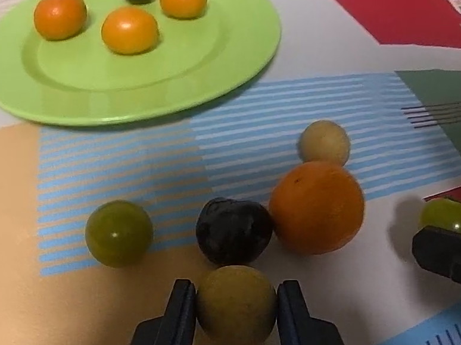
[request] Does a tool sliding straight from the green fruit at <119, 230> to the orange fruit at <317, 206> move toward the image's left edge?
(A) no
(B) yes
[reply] A
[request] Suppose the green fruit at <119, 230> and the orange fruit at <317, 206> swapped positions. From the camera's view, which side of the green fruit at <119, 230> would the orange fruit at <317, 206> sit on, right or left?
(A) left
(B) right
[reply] A
